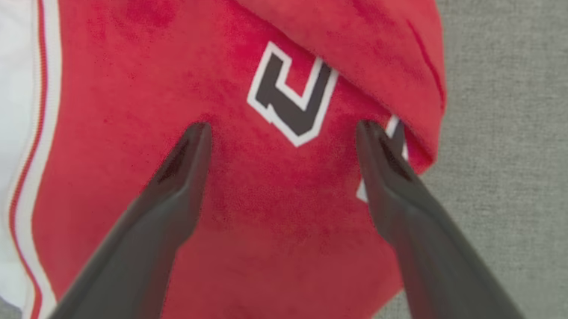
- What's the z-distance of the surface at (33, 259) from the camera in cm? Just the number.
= 13.0
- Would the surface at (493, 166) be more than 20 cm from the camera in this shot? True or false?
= False
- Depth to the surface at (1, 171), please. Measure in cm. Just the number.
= 12.6
